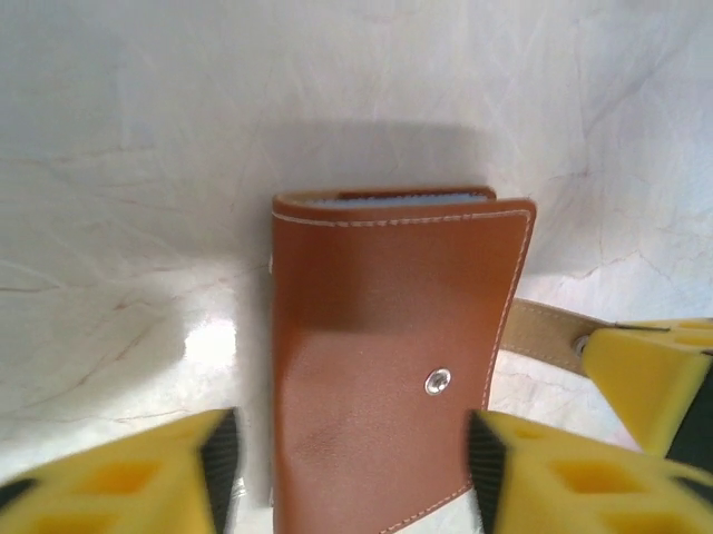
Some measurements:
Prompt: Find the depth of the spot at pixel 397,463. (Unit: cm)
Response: 13.2 cm

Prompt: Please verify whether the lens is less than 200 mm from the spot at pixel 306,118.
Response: yep

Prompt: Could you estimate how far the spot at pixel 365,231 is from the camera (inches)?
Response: 3.7 in

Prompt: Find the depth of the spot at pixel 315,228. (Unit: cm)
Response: 9.1 cm

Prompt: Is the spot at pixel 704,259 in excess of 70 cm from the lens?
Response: nope

